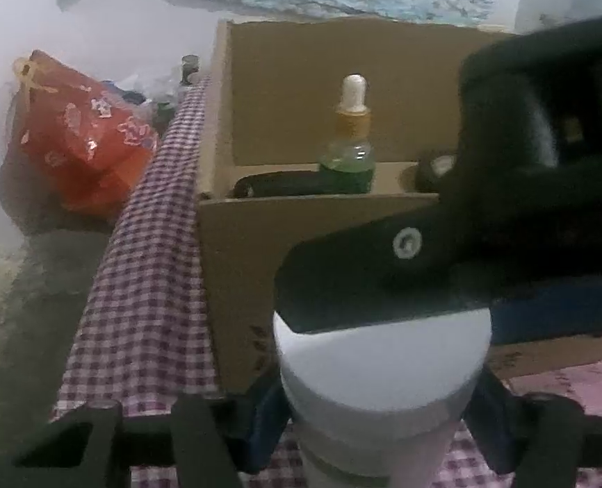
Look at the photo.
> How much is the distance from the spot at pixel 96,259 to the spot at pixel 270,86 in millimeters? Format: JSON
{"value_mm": 806}
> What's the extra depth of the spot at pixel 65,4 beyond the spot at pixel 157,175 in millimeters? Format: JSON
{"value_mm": 853}
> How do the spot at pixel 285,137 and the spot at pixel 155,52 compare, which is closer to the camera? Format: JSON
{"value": "spot at pixel 285,137"}
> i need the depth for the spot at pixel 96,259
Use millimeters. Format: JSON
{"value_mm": 1055}
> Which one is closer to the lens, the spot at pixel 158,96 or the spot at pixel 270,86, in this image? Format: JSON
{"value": "spot at pixel 270,86"}
